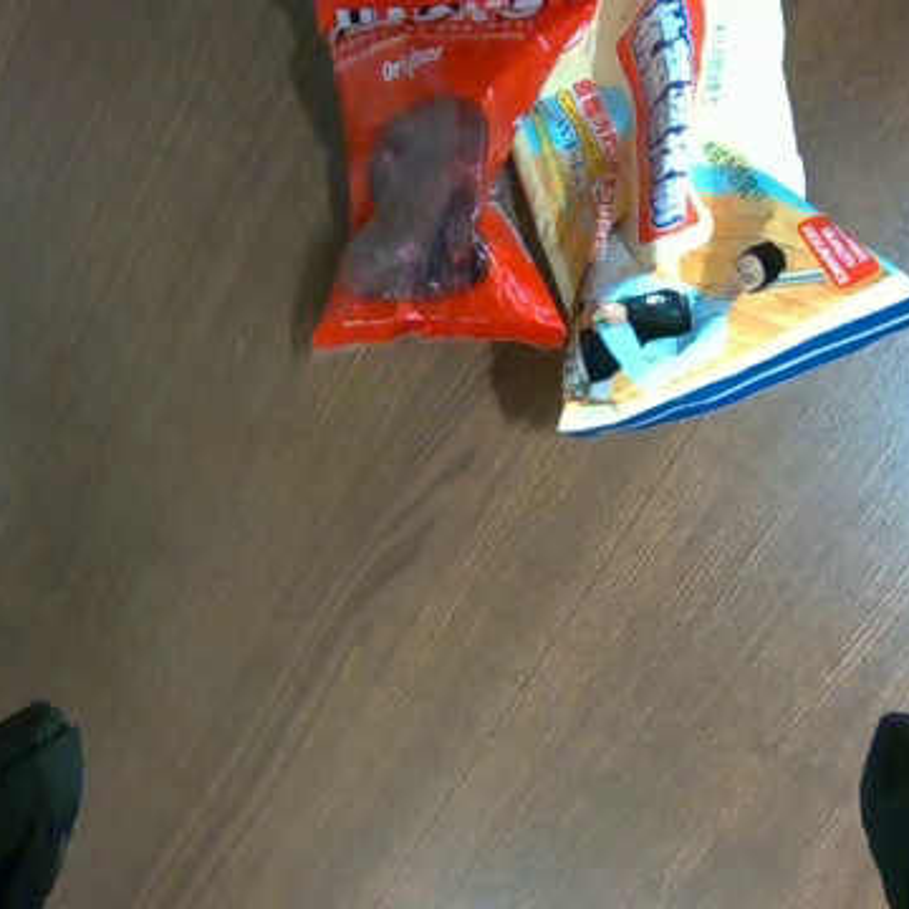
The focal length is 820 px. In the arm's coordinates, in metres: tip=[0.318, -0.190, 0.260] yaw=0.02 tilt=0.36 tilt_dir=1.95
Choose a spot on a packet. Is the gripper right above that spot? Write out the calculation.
Packet: at (723, 291)
Where the gripper would land: (551, 476)
Offset right in the picture ≈ 0.061 m
Offset up in the picture ≈ 0.074 m
Picture right, in the arm's axes = (cos(yaw), sin(yaw)) = (cos(0.02), sin(0.02)) = (1.000, 0.020)
Picture up, in the arm's axes = (-sin(yaw), cos(yaw)) = (-0.020, 1.000)
Move = offset right × picture right + offset up × picture up = 0.061 × (1.000, 0.020) + 0.074 × (-0.020, 1.000) = (0.060, 0.075) m
Target = tip + move = (0.318, -0.190) + (0.060, 0.075) = (0.378, -0.115) m
Distance to move = √(0.060² + 0.075²) = 0.096 m
Lined up (within 0.02 m)? 0.096 ≥ 0.02, so no
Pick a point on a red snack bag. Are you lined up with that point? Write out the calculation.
Red snack bag: at (443, 64)
Where the gripper would land: (551, 476)
Offset right in the picture ≈ -0.038 m
Offset up in the picture ≈ 0.153 m
Picture right, in the arm's axes = (cos(yaw), sin(yaw)) = (cos(0.02), sin(0.02)) = (1.000, 0.020)
Picture up, in the arm's axes = (-sin(yaw), cos(yaw)) = (-0.020, 1.000)
Move = offset right × picture right + offset up × picture up = -0.038 × (1.000, 0.020) + 0.153 × (-0.020, 1.000) = (-0.041, 0.152) m
Target = tip + move = (0.318, -0.190) + (-0.041, 0.152) = (0.277, -0.038) m
Distance to move = √((-0.041)² + 0.152²) = 0.157 m
Lined up (within 0.02 m)? 0.157 ≥ 0.02, so no
